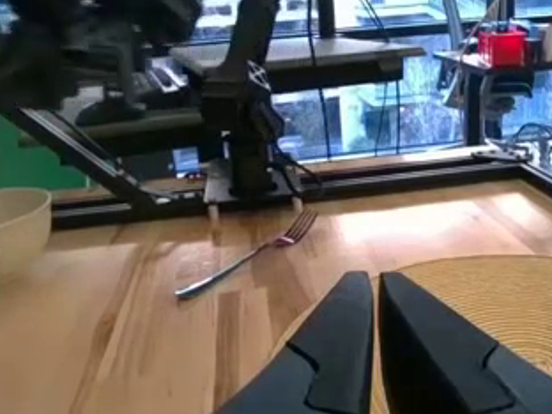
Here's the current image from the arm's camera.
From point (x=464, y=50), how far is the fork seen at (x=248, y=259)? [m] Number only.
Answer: 2.40
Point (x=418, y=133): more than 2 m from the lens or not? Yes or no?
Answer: Yes
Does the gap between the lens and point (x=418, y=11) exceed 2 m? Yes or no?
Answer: Yes
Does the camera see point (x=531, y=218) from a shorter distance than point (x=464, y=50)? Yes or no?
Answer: Yes
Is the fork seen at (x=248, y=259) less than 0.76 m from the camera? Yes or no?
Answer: Yes
